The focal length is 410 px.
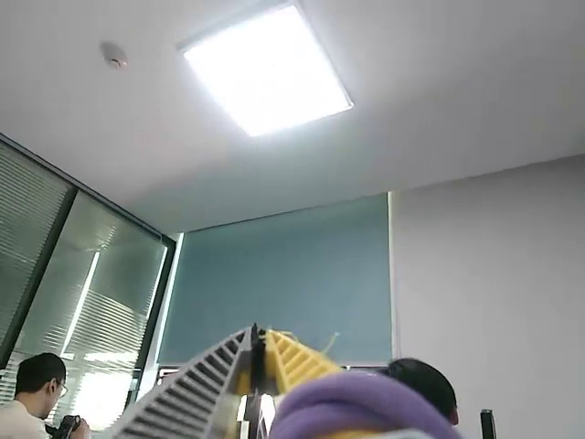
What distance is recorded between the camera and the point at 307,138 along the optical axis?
2.535m

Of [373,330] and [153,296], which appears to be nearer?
[373,330]

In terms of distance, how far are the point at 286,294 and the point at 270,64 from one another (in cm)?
158.8

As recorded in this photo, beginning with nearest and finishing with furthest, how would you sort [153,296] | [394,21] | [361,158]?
[394,21]
[361,158]
[153,296]

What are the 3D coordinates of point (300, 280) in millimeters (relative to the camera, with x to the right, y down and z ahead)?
(125, 460, 2956)

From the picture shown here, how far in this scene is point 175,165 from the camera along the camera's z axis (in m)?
2.969

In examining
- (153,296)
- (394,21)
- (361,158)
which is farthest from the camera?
(153,296)

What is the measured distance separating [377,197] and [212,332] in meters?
1.594

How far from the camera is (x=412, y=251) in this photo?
8.552ft

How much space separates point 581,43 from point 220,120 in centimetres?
183.0

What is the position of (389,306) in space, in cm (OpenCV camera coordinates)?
(64.5, 54.8, 250.9)

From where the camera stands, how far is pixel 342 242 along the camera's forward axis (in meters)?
2.907

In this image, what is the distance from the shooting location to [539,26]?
175.0 centimetres

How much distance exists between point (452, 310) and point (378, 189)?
3.039 ft

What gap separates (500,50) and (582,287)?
1.203 meters

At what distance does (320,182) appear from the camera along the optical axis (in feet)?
9.472

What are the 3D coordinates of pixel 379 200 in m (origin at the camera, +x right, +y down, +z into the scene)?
(0.679, -0.104, 2.907)

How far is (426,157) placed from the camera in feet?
8.269

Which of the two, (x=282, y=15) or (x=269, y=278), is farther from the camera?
(x=269, y=278)

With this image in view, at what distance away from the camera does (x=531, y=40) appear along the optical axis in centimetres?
180.6

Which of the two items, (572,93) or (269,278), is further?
(269,278)

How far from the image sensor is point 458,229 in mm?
2515

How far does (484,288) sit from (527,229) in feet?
1.334
